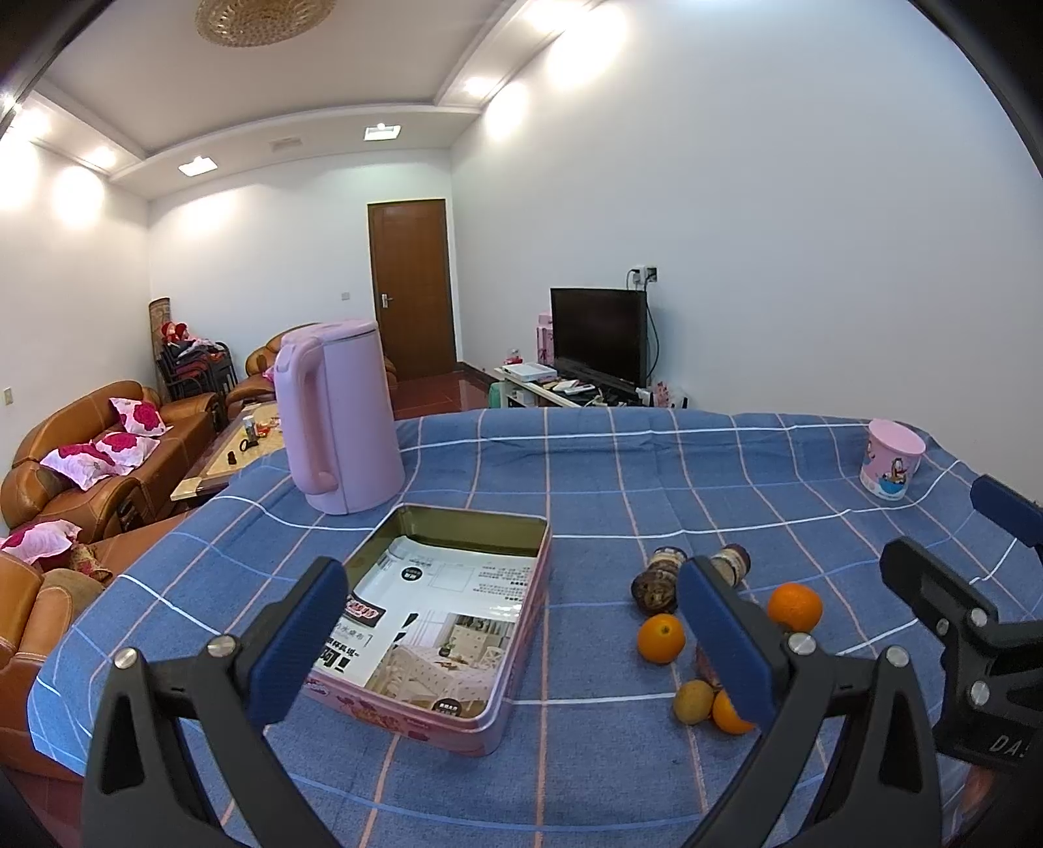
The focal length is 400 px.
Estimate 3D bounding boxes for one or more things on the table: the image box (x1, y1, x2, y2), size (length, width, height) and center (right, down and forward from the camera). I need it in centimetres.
- brown round fruit: [673, 680, 715, 725], [2.3, 2.3, 2.2], [10.5, 16.9, 18.1] cm

